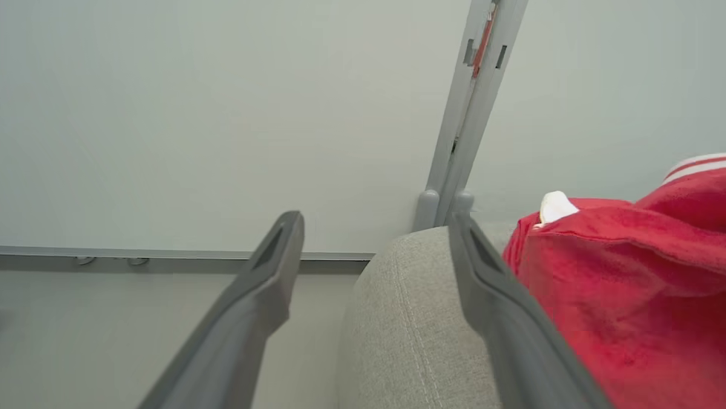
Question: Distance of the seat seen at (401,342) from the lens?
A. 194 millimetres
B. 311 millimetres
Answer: B.

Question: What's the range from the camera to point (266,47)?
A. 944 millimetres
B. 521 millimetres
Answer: B.

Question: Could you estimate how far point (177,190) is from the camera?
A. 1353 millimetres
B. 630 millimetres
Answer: B.

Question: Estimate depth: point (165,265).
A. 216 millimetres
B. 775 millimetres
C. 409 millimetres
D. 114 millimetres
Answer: B.

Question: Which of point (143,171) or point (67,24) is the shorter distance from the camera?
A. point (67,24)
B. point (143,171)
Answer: A.

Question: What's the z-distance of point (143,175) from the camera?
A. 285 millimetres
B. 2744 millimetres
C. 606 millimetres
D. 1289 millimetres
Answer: C.

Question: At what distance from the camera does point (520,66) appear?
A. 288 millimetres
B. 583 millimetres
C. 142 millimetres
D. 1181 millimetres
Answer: B.

